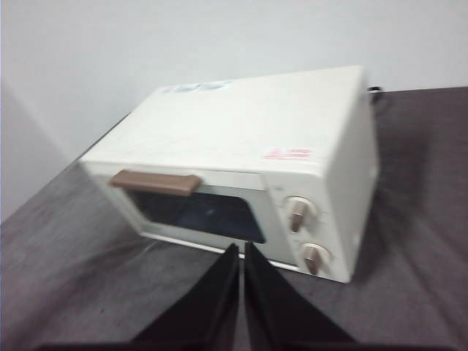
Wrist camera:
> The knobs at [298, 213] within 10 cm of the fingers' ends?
Nope
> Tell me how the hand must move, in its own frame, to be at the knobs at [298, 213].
5.6 cm to the right, 7.8 cm down, 17.7 cm forward
